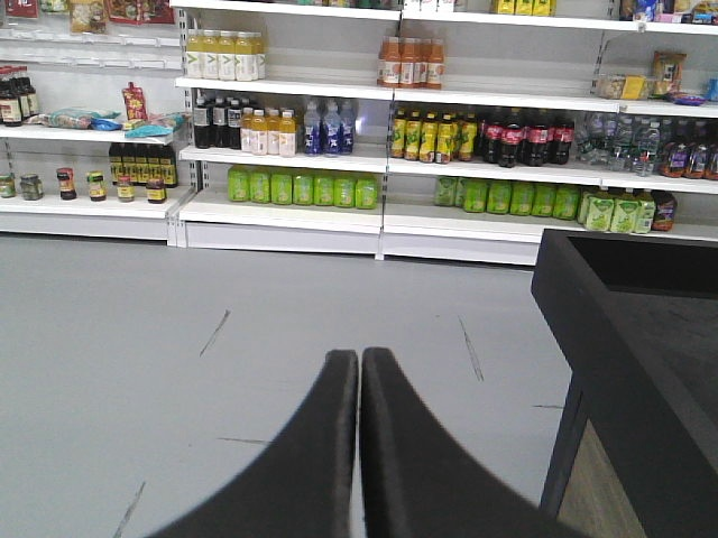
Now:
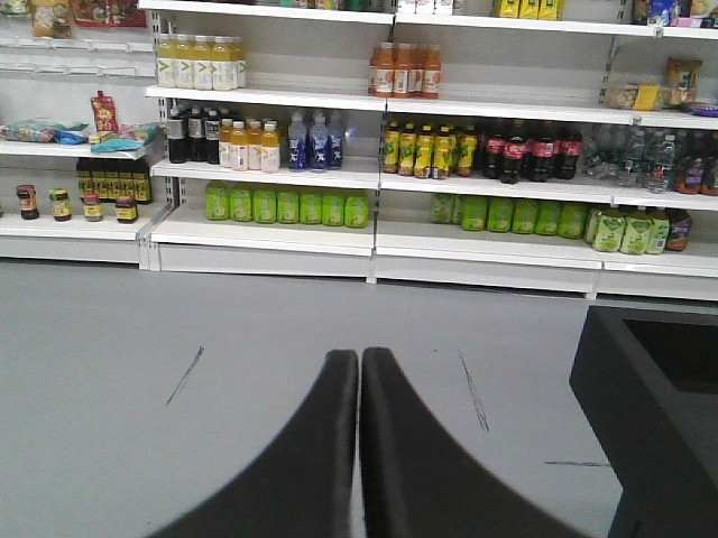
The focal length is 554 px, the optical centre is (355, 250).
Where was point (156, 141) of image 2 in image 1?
[182, 129]
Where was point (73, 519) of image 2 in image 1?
[126, 441]
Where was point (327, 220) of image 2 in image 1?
[338, 201]
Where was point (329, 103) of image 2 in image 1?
[341, 93]
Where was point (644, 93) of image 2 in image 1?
[631, 84]
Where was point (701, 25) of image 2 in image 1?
[682, 20]
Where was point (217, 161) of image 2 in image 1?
[238, 147]
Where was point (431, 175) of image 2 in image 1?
[435, 159]
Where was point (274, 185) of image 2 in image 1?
[290, 169]
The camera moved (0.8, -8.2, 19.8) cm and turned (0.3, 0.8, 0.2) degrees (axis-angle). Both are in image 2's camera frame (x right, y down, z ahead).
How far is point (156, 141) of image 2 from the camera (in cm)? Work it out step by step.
Same point in image 1: (182, 129)
Lens distortion: small
Without the rotation = (182, 129) rotated by (-0.3, -0.8, -0.2) degrees = (173, 132)
Shift in x = 173 - 156 = 17 px
Pixels from centre = 173 - 355 = -182 px
Depth = (focal length * move right - pixels from centre * move ahead) / shift = (554 * 0.8 - (-182) * 19.8) / 17 = (443.2 - (-3603.6)) / 17 = 4046.8 / 17 = 238.0 cm
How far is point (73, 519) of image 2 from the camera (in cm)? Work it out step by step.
Same point in image 1: (126, 441)
Lens distortion: small
Without the rotation = (126, 441) rotated by (-0.3, -0.8, -0.2) degrees = (117, 446)
Shift in y = 446 - 519 = -73 px
Pixels from centre = 446 - 250 = 196 px
Depth = (focal length * move down - pixels from centre * move ahead) / shift = (554 * (-8.2) - 196 * 19.8) / (-73) = (-4542.8 - 3880.8) / (-73) = -8423.6 / (-73) = 115.4 cm
